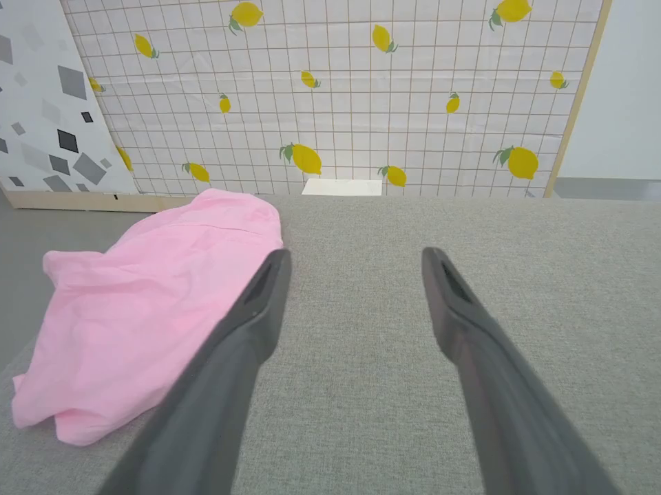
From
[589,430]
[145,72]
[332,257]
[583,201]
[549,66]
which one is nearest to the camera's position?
[589,430]

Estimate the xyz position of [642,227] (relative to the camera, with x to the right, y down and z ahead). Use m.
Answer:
(0.353, -0.023, 0.364)

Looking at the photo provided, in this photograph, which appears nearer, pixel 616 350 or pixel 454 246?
pixel 616 350

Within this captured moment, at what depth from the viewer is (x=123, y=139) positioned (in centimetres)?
102.4

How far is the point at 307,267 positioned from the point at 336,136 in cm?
67.0

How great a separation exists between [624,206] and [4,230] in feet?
5.61

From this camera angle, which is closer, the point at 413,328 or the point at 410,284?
the point at 413,328

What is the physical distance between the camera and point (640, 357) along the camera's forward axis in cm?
23.7

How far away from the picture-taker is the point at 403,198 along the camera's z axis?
459mm

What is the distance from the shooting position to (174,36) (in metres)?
0.82

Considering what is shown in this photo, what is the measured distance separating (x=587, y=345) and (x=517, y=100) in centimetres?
75.0

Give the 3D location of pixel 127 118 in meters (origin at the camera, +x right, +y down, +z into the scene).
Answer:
(-0.589, -0.376, 0.980)

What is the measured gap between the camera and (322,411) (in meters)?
0.23

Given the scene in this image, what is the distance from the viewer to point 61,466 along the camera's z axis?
0.710 ft

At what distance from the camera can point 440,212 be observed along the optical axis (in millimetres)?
419

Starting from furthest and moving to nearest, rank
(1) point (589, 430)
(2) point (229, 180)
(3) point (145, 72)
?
(2) point (229, 180)
(3) point (145, 72)
(1) point (589, 430)

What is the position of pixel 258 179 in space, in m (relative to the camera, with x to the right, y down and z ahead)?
(-0.223, -0.211, 1.049)

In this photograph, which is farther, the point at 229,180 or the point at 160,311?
the point at 229,180

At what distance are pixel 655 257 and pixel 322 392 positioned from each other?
0.35m

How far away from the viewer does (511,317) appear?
27.4 cm

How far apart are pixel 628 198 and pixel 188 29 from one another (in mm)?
1413

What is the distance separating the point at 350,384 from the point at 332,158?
808 millimetres

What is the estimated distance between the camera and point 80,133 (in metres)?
1.02
